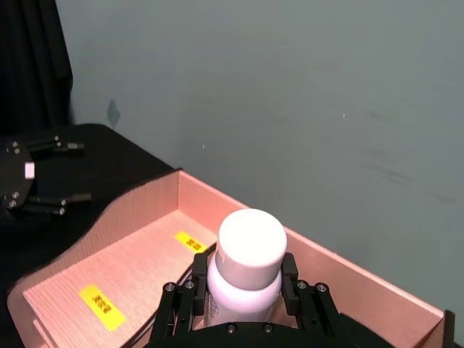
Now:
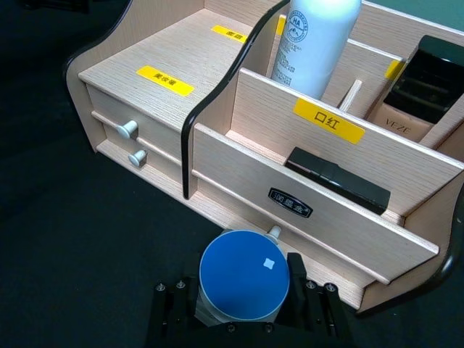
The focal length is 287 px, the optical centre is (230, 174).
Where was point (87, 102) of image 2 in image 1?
[29, 314]
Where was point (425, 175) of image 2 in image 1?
out of view
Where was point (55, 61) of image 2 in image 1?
[47, 235]
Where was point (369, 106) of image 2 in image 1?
out of view
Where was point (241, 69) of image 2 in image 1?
hidden
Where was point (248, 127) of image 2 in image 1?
out of view
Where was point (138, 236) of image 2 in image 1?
out of view
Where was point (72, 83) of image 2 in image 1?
[13, 301]
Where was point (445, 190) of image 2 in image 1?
out of view
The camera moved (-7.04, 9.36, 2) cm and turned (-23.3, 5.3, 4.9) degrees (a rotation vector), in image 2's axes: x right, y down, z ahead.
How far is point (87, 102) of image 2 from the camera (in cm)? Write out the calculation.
In image 1: (29, 314)
Lens distortion: small
With the camera's turn undone = (29, 314) rotated by (23.3, -5.3, -4.9) degrees = (21, 208)
Parallax in y = 208 - 102 = 106 px
Pixels from centre = 208 - 174 = 34 px
Depth = (focal length · move down - pixels from centre · move ahead) / parallax = (287 · 9.36 - 34 · 2) / 106 = (2686.32 - 68) / 106 = 2618.32 / 106 = 24.7 cm
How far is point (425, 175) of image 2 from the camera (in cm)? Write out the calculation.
In image 1: out of view, so can't triangulate
Depth by eye ≈ 18.3 cm
